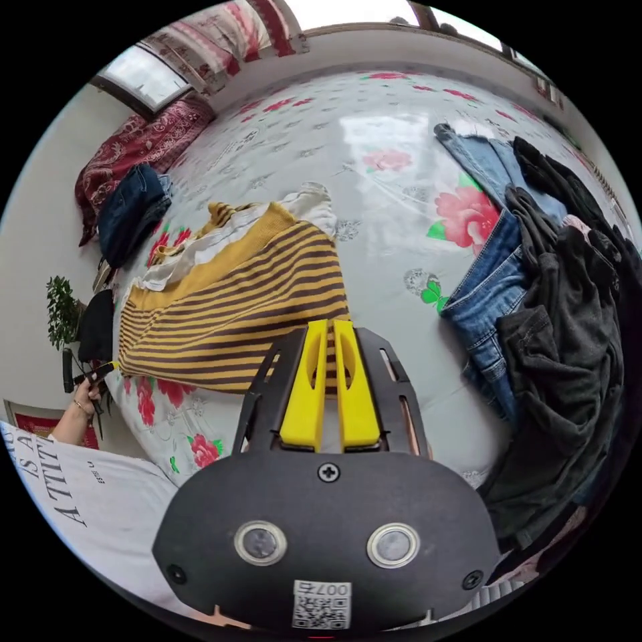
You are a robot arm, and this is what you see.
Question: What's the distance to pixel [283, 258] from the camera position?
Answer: Close to 21.9 cm.

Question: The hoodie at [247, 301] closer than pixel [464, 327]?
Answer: nope

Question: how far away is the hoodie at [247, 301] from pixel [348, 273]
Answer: About 13.2 cm apart.

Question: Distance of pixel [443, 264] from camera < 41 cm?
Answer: yep

